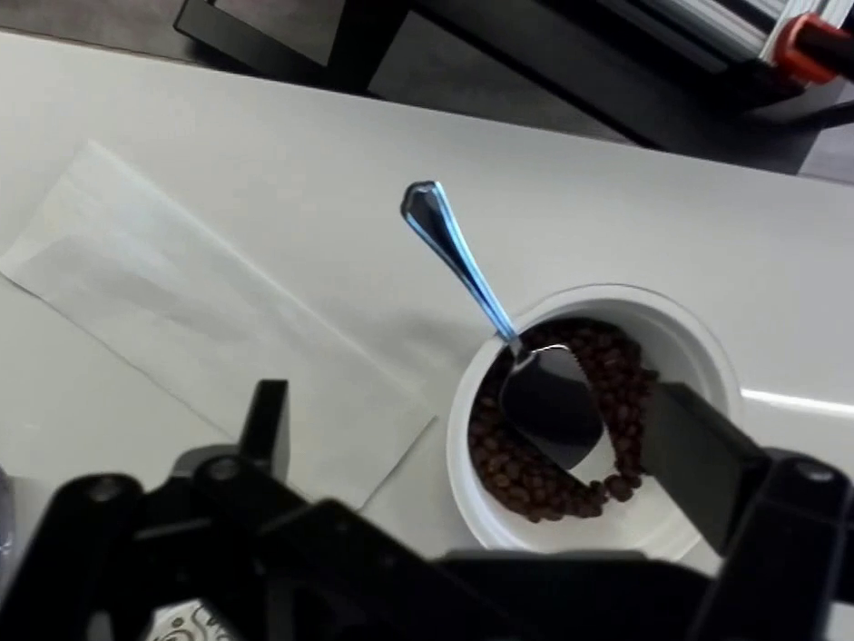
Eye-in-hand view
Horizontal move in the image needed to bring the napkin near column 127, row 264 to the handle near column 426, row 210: right.
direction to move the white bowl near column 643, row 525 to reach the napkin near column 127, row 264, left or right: left
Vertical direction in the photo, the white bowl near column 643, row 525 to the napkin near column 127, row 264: up.
